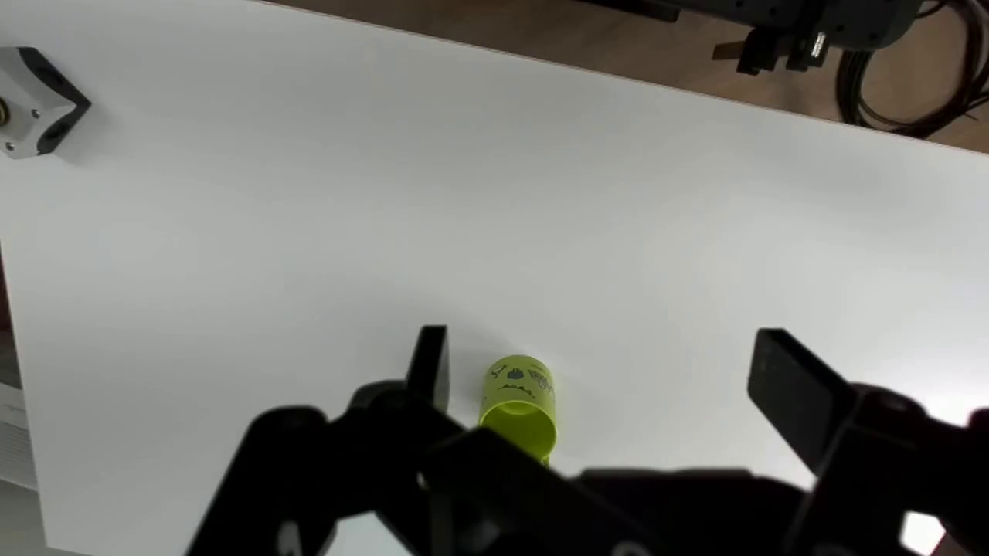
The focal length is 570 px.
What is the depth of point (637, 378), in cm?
67.4
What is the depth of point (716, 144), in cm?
56.9
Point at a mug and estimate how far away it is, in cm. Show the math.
Position in the image: (520, 386)
Edge pixels: (481, 403), (555, 413)
Apparent size = √((555 - 481)² + (413 - 403)²) = 75 px
Physical size ≈ 7.8 cm
Distance = focal length · physical size / apparent size = 570 · 7.8 / 75 = 59.3 cm
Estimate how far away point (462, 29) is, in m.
1.296
